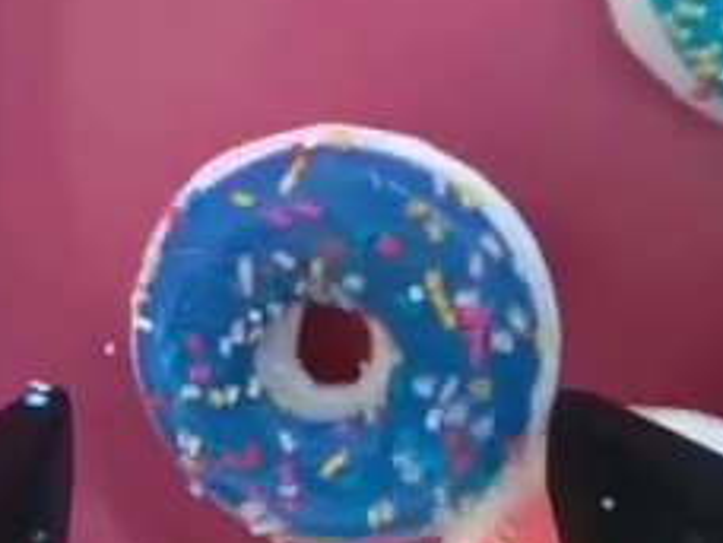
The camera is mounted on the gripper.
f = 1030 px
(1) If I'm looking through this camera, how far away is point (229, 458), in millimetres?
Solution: It's roughly 115 millimetres from the lens.
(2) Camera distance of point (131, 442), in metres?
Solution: 0.131 metres from the camera.
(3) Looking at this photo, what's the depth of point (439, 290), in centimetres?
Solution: Depth: 11.2 centimetres.
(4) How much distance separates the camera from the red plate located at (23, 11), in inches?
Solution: Around 4.7 inches.
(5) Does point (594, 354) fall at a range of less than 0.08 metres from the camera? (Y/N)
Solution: N
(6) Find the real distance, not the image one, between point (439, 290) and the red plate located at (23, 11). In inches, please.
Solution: Estimated: 2.3 inches.
